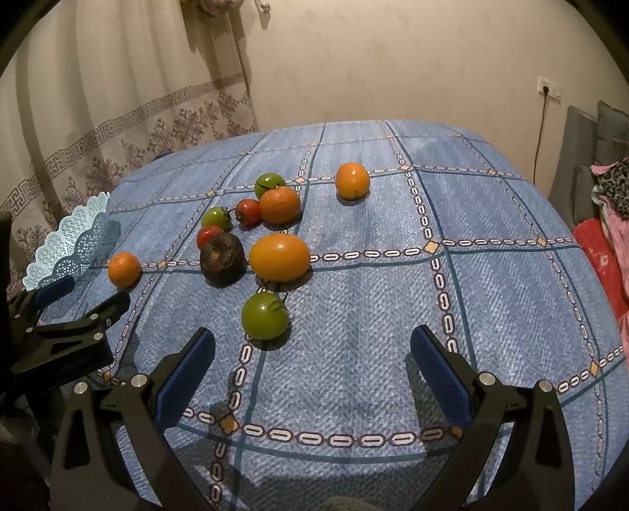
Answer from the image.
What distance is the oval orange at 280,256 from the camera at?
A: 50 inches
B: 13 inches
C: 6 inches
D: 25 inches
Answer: C
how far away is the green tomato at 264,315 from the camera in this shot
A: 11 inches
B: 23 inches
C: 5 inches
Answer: C
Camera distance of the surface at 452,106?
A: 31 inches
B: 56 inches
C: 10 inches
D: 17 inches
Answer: A
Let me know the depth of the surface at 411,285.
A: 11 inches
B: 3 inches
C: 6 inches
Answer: C
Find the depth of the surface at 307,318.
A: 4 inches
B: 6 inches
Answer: B
